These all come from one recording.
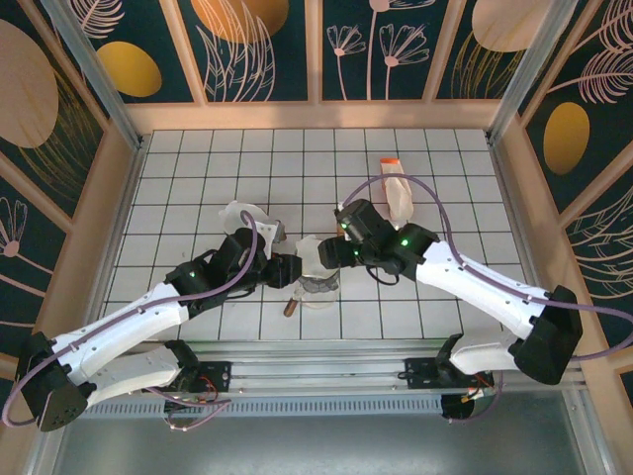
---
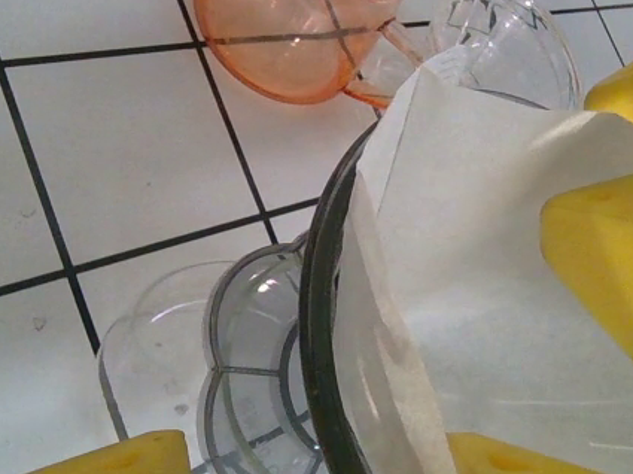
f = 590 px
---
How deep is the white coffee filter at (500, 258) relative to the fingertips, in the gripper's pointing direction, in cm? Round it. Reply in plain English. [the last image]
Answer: It's 5 cm.
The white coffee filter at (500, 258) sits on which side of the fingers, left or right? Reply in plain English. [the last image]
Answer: The answer is right.
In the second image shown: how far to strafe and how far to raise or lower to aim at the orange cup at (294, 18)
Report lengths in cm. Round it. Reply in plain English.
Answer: Correction is 1 cm left and 4 cm up.
